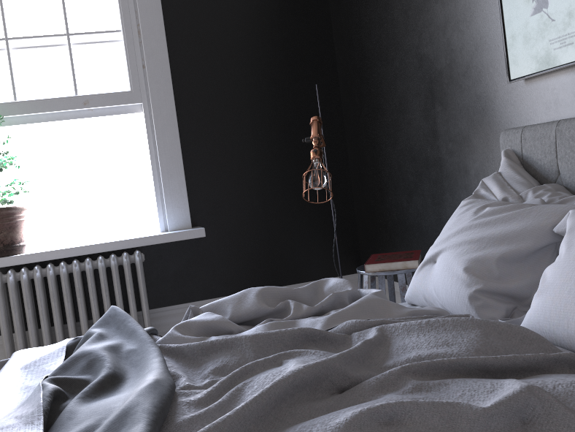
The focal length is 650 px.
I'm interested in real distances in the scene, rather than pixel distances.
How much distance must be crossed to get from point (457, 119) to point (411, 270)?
1.00 m

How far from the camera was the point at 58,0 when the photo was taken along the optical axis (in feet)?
15.3

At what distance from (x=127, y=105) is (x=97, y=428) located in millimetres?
3741

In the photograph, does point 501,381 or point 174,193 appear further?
point 174,193

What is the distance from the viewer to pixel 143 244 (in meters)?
4.68

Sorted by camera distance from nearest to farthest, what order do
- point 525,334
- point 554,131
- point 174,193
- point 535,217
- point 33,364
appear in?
point 525,334 → point 33,364 → point 535,217 → point 554,131 → point 174,193

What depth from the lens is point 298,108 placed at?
17.4ft

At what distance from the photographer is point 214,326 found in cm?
226

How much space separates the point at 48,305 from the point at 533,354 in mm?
4000

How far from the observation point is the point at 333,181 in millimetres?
5385

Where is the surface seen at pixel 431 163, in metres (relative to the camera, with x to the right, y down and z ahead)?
(0.90, -0.33, 4.09)

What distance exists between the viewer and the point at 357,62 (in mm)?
4956

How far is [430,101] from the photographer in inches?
157

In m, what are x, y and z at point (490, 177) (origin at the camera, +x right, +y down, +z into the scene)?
(0.90, -0.17, 2.89)

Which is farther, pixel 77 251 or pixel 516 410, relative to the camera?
pixel 77 251

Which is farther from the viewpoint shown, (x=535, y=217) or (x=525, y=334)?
(x=535, y=217)

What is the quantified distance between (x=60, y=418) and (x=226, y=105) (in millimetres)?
3821

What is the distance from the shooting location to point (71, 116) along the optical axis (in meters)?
4.75

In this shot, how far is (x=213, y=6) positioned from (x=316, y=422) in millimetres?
4289

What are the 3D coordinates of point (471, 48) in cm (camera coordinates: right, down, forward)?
(99, -90, 350)

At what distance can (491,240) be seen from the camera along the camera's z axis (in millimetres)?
2403

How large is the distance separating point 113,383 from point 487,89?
251 cm

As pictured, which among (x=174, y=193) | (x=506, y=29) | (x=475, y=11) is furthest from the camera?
(x=174, y=193)
